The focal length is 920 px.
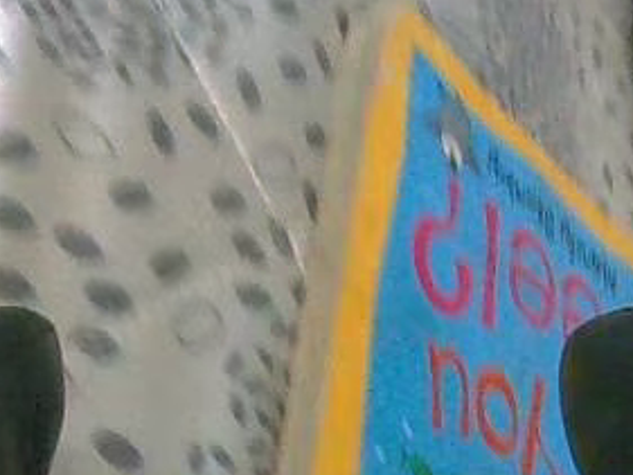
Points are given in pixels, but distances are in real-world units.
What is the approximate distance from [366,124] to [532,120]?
0.083 m

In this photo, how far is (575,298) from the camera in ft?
0.827

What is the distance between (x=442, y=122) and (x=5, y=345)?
15.8 centimetres

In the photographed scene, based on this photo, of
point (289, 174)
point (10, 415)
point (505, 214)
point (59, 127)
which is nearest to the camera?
point (10, 415)

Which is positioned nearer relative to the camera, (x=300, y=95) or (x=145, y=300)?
(x=145, y=300)

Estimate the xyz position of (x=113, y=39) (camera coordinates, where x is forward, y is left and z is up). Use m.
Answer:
(0.173, 0.038, 0.037)

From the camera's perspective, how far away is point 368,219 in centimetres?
19.7

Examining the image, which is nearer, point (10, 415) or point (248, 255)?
point (10, 415)

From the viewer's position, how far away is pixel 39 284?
14.5 centimetres

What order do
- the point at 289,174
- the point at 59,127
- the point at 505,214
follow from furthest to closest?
1. the point at 505,214
2. the point at 289,174
3. the point at 59,127

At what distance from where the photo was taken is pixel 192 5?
190mm

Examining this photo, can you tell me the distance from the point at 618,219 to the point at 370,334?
143mm

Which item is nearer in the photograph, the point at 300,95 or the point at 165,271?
the point at 165,271

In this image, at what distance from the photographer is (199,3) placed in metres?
0.192

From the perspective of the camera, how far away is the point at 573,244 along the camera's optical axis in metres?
0.264

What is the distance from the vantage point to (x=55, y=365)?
105mm

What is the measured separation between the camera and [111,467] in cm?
14.2

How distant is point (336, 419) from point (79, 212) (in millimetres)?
60

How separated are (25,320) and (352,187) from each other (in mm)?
107

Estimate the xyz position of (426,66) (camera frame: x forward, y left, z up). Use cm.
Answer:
(23.4, -2.7, 4.2)

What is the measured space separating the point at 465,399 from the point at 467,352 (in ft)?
0.037

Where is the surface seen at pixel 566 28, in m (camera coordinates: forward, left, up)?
(0.310, -0.080, 0.067)

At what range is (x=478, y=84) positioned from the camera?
10.02 inches
